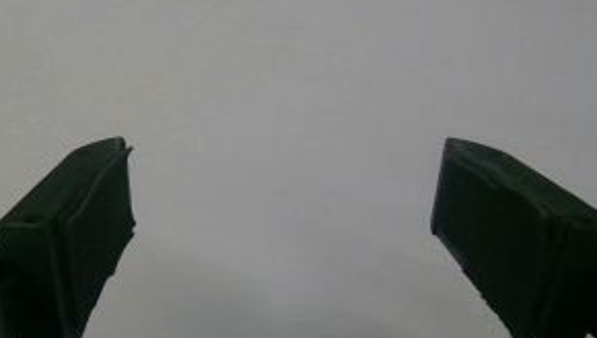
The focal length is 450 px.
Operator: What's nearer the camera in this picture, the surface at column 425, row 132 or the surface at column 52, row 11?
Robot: surface at column 425, row 132
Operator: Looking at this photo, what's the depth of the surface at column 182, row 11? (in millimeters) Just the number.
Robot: 325
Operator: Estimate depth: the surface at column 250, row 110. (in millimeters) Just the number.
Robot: 240
